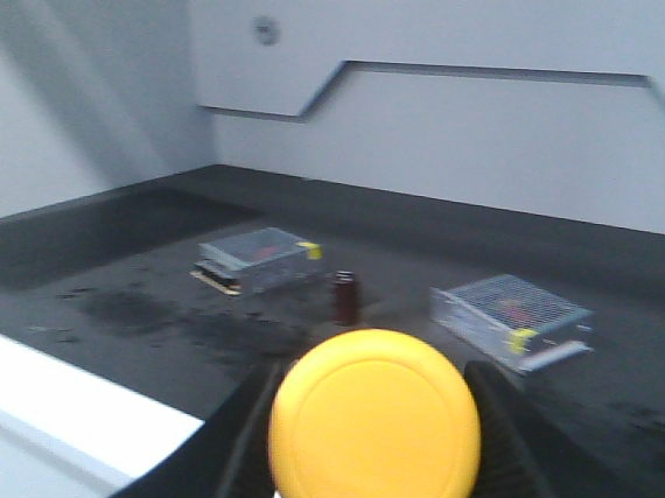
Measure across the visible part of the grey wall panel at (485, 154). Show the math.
True span ≈ 21.6 cm
Edges: (478, 204), (498, 80)
Span in pixels = √((498 - 478)² + (204 - 80)²) = 126 px
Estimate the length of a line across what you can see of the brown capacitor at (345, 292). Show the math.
True span ≈ 5.6 cm
Edges: (345, 272), (345, 324)
Span in pixels = 324 - 272 = 52 px
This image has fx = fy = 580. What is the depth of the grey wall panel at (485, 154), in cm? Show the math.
Distance = focal length · true span / span in pixels = 580 · 21.6 / 126 = 99.4 cm
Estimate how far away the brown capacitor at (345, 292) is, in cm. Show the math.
Distance = focal length · true span / span in pixels = 580 · 5.6 / 52 = 62.5 cm
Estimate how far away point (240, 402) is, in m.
0.098
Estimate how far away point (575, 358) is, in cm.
56.0
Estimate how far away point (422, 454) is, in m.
0.097
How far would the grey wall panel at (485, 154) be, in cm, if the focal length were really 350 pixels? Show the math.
Distance = focal length · true span / span in pixels = 350 · 21.6 / 126 = 60.0 cm
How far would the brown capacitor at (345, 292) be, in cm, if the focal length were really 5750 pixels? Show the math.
Distance = focal length · true span / span in pixels = 5750 · 5.6 / 52 = 619.2 cm
